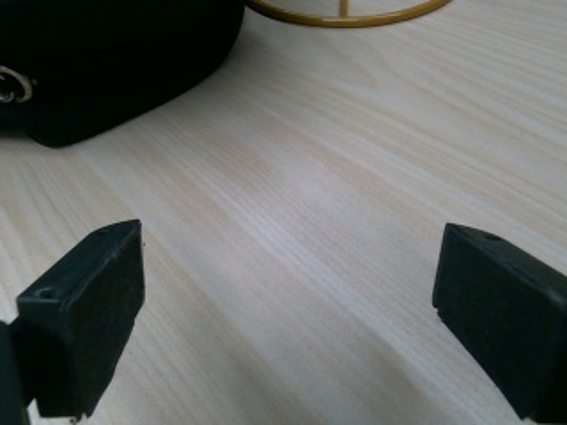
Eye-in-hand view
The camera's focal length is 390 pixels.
[INFO] point (477, 239) observed depth: 87 mm
[INFO] point (367, 75) depth estimate: 202 mm
[INFO] nearer of point (454, 57) and the small round metal emblem at (0, 82): The small round metal emblem at (0, 82)
[INFO] distance the small round metal emblem at (0, 82) to point (454, 57): 219 mm
[INFO] more distant of point (372, 342) / point (248, 176): Point (248, 176)
[INFO] point (52, 225) depth: 152 mm
[INFO] viewer distance to point (310, 277): 137 mm
